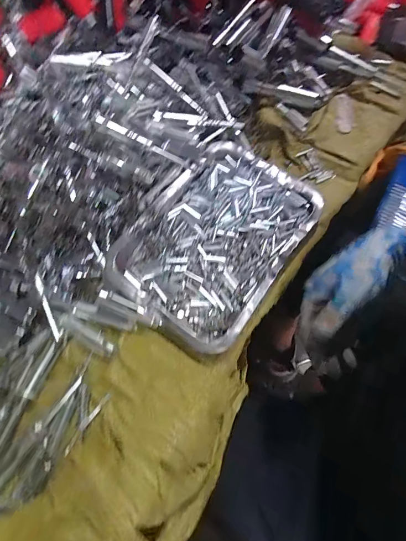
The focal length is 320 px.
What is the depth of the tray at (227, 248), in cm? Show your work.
Edge pixels: (269, 163), (152, 326)
Physical size: about 25.7 cm
Size in the image = sqrt((269 - 152)^2 + (326 - 163)^2) = 201 px
Distance from the camera = focal length * physical size / size in the image = 320 * 25.7 / 201 = 40.9 cm
